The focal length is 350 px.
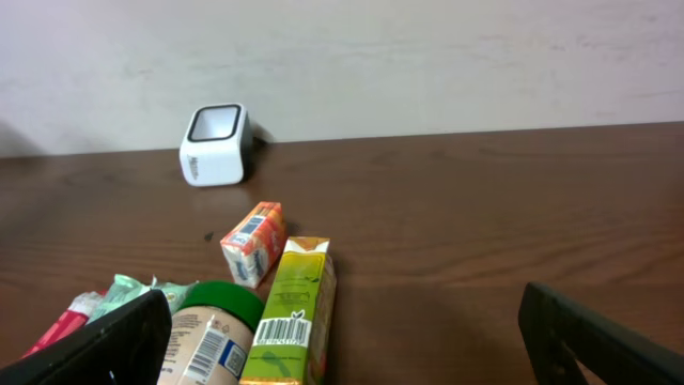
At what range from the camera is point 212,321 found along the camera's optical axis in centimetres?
22.0

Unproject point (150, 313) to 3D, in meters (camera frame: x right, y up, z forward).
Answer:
(-0.046, -0.030, 0.084)

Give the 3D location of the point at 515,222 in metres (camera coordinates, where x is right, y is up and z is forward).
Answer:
(0.194, -0.035, 0.379)

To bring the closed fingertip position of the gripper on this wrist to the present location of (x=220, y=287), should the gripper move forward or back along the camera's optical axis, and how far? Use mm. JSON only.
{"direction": "forward", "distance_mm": 150}

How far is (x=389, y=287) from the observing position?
0.32m

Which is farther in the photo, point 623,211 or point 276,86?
point 276,86

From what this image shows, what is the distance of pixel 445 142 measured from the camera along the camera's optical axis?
569 mm

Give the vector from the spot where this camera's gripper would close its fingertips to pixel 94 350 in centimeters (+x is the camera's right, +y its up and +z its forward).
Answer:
(-4.7, 0.4, -2.8)

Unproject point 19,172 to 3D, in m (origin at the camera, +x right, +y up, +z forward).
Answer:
(-0.569, 0.033, 0.613)

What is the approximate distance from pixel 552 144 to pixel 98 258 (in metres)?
0.64

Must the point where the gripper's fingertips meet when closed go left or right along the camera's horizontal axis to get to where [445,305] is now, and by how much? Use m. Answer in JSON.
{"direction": "right", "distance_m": 0.090}

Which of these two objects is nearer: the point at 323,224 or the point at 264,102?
the point at 323,224

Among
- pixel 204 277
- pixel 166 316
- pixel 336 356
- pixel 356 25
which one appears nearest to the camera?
pixel 166 316

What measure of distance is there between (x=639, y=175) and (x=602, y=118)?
0.566 feet

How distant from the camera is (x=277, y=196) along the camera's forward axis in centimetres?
47.0

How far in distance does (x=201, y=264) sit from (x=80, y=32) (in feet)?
1.55

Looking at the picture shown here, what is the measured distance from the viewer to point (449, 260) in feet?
1.11

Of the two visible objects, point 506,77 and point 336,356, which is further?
point 506,77

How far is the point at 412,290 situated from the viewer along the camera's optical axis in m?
0.31

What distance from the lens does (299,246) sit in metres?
0.29

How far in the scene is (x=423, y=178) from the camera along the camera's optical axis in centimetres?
47.9

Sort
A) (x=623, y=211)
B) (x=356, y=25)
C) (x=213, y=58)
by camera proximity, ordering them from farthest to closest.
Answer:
(x=213, y=58) > (x=356, y=25) > (x=623, y=211)

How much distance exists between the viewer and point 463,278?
31.7 centimetres

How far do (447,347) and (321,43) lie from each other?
1.499ft

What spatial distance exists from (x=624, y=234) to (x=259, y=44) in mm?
536

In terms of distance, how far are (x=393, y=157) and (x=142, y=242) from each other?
1.183 feet

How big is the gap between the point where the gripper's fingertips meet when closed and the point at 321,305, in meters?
0.16
